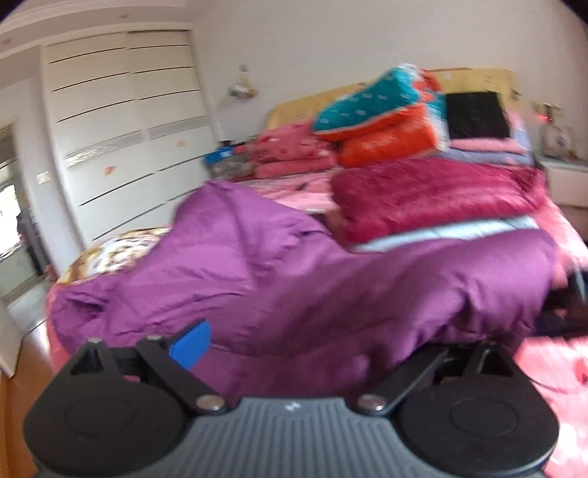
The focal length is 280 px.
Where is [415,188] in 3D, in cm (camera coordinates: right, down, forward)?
(24.7, -14.1, 50.7)

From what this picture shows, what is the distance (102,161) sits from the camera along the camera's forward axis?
5.505 feet

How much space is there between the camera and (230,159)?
233.5 centimetres

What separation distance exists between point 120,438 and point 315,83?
7.269 feet

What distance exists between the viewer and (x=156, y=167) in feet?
6.815

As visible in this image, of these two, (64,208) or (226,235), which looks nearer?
(226,235)

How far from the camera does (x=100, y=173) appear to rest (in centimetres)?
168.5

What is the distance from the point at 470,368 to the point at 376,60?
2.019m

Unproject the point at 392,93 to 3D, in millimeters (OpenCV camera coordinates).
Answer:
(442, -735, 1017)

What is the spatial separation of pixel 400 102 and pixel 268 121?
1398 millimetres

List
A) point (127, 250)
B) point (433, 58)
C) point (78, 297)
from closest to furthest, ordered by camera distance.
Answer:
point (78, 297) → point (127, 250) → point (433, 58)

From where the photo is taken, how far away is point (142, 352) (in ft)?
0.265

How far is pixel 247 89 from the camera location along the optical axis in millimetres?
2026

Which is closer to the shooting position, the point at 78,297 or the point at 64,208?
the point at 78,297

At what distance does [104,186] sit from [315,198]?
1.754m

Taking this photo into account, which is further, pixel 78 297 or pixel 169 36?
pixel 169 36

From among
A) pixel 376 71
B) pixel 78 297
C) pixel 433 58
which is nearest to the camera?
pixel 78 297

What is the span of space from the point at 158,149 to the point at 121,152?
35.7 centimetres

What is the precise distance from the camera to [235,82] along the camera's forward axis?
211.3cm

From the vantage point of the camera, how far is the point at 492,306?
3.42 inches

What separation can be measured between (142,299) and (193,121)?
2.566 m

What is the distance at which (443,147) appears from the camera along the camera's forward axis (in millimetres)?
1099

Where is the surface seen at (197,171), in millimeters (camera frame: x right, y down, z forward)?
(-921, -821, 2423)
